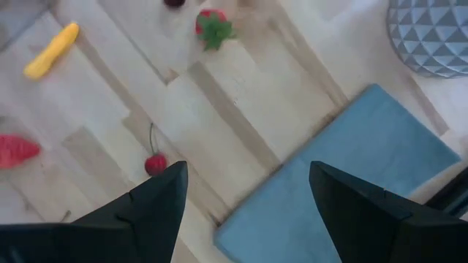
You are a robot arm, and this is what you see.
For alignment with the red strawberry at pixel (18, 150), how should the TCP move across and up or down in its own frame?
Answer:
Shift 204 mm to the left and 36 mm down.
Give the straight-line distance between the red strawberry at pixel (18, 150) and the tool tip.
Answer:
Estimated at 229 mm.
